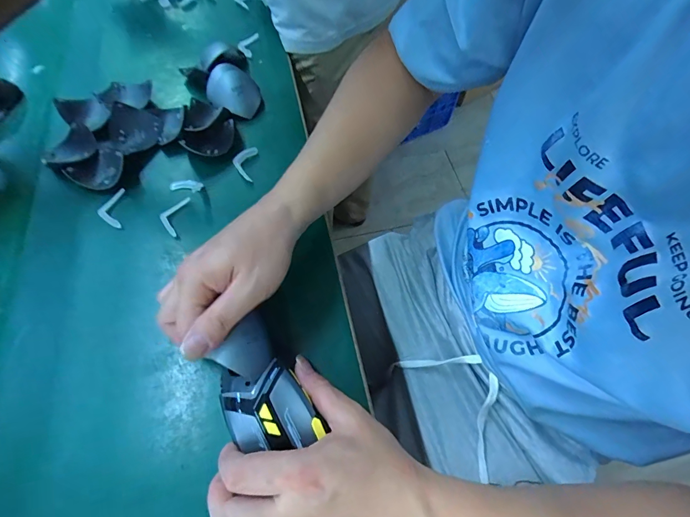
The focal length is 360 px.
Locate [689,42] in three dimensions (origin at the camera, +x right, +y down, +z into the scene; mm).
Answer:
(169, -106, 179)

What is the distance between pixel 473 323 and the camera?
384 millimetres

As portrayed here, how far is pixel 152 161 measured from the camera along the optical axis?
1.366 ft

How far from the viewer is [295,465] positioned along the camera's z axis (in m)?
0.23

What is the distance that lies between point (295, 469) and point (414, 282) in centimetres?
29.1

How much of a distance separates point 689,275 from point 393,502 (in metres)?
0.22

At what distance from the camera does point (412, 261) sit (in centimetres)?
48.7

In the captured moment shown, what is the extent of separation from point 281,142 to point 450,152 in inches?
37.77

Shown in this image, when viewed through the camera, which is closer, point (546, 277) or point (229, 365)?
point (229, 365)

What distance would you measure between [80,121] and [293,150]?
0.25 meters

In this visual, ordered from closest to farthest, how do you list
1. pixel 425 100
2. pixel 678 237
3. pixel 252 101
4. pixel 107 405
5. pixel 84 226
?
pixel 678 237 → pixel 107 405 → pixel 425 100 → pixel 84 226 → pixel 252 101

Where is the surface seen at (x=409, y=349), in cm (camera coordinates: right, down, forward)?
(8.1, 11.3, 45.5)

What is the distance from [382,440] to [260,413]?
89mm

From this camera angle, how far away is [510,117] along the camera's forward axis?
28.4 cm

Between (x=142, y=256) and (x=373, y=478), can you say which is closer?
(x=373, y=478)

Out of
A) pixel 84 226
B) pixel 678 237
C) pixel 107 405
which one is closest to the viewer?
pixel 678 237

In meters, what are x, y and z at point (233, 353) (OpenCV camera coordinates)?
(-0.082, 0.069, 0.266)

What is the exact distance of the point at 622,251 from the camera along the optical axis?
0.827 ft

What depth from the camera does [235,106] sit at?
44.6 cm

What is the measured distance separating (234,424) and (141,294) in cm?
15.5

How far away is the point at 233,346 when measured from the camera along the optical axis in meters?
0.27

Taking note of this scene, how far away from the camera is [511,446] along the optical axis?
39.5cm

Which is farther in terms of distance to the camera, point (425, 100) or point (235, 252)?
point (425, 100)
